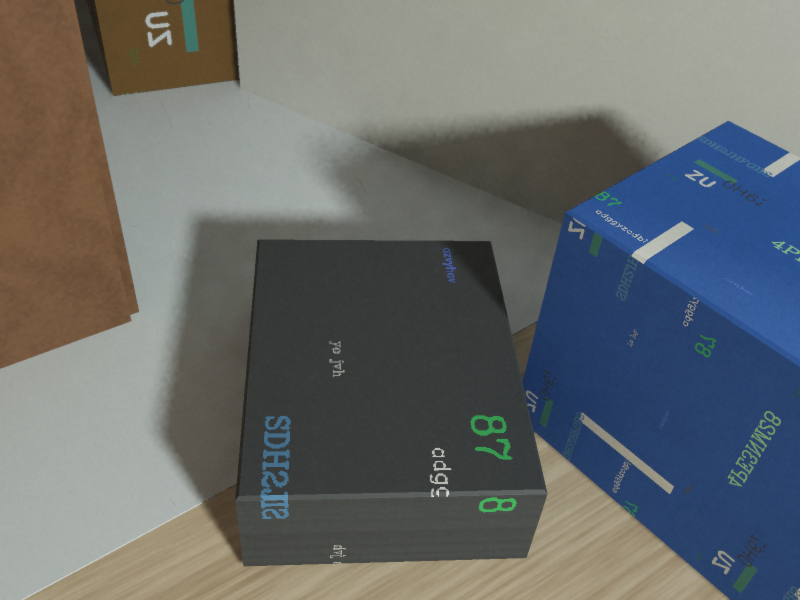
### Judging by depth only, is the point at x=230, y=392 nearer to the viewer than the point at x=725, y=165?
no

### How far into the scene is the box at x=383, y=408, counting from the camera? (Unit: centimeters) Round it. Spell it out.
twenty centimetres

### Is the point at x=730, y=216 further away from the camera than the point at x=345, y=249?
no

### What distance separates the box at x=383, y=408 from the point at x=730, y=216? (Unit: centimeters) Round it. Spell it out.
nine centimetres

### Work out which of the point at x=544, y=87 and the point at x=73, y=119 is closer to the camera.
the point at x=73, y=119

